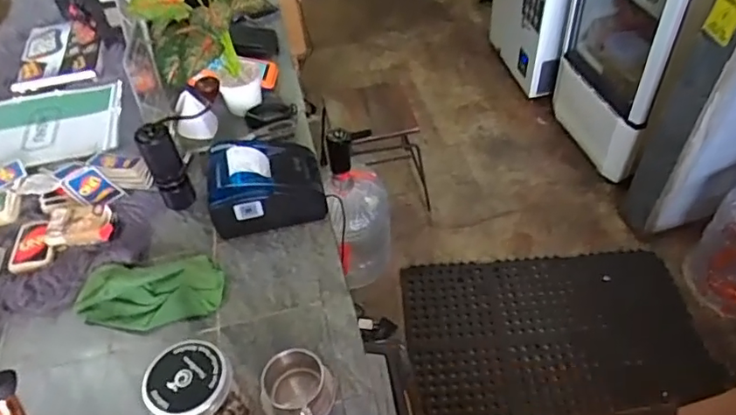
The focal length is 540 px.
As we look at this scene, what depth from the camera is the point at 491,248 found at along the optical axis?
212.5 centimetres

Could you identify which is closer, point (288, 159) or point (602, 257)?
point (288, 159)

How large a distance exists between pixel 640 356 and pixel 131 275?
1.664 m

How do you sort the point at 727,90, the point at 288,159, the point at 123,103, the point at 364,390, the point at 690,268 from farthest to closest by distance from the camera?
the point at 690,268 → the point at 727,90 → the point at 123,103 → the point at 288,159 → the point at 364,390

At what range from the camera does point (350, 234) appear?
1.698m

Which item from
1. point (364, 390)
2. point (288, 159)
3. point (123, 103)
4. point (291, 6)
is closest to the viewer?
point (364, 390)

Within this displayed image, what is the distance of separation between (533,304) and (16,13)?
5.832ft

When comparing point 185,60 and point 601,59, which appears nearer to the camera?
point 185,60

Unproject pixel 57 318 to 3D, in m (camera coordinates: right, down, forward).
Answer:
(-0.452, 0.161, 0.797)

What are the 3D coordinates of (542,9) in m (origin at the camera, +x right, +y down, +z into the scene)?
(0.806, -0.914, 2.458)

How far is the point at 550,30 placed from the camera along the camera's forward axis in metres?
2.610

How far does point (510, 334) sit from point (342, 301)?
1.207 metres

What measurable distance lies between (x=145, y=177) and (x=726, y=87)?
1.598 metres

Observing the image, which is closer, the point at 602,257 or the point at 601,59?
the point at 602,257

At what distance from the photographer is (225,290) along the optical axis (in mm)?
813

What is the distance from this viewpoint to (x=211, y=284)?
80.1 centimetres

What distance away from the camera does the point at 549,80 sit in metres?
2.769

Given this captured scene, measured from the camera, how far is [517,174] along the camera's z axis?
7.750 feet

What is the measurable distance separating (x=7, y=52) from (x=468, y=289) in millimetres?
1536

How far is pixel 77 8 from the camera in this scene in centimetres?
123.8

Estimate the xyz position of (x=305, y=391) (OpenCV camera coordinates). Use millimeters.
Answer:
(-81, 239, 702)

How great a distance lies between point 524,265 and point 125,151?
1.473m

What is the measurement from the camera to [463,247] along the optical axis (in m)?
2.134
